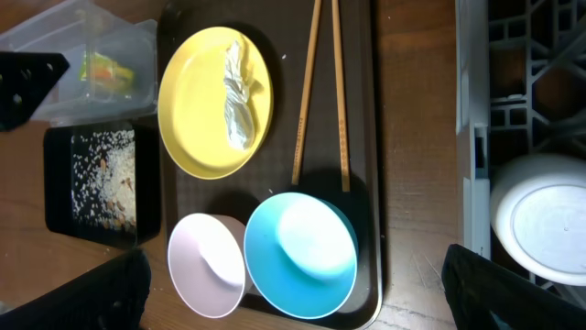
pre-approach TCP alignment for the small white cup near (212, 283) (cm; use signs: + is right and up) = [-10.1, -22.8]
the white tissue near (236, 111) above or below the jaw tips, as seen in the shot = above
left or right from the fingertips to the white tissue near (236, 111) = left
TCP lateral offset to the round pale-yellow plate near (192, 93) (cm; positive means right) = -13.3
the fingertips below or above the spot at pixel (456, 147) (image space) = below
